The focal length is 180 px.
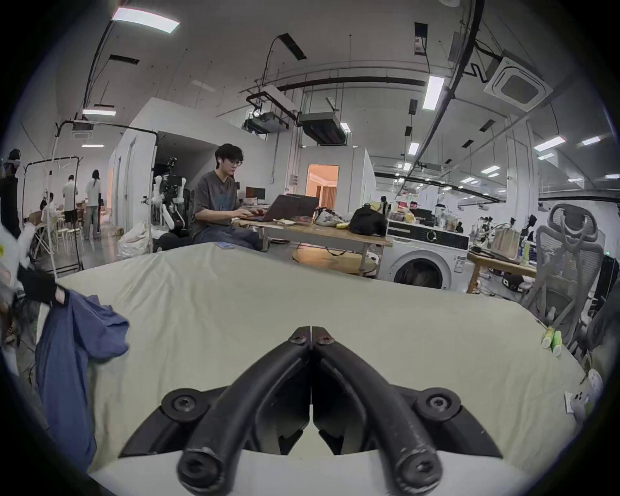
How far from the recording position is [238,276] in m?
0.676

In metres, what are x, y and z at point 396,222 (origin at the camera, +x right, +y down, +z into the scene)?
(0.549, -0.164, 1.072)

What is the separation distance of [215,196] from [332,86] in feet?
19.623

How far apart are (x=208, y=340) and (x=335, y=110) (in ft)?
24.086

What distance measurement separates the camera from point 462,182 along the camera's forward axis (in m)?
5.779

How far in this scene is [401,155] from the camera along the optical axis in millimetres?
6406

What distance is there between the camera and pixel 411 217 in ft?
3.801

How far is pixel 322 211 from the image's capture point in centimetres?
131.7

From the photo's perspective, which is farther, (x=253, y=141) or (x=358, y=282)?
(x=253, y=141)

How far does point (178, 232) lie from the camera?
7.645 feet

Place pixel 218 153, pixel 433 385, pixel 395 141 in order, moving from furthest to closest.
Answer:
1. pixel 395 141
2. pixel 218 153
3. pixel 433 385

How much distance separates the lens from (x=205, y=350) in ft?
0.957

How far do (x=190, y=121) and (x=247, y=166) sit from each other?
2264mm

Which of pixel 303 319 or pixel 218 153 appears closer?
pixel 303 319

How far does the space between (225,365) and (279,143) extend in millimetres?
6571

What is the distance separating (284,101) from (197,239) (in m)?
4.066

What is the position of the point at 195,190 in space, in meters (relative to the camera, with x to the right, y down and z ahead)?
(-0.895, -0.455, 1.211)

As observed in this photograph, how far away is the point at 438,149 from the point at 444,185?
5.148ft

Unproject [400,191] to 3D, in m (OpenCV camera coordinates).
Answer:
(3.853, -2.390, 6.969)

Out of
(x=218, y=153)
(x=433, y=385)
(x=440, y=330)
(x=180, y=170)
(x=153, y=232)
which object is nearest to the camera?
(x=433, y=385)

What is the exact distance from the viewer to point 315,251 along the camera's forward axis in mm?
1831

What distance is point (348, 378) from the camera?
0.203 ft

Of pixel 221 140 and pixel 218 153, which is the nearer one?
pixel 218 153
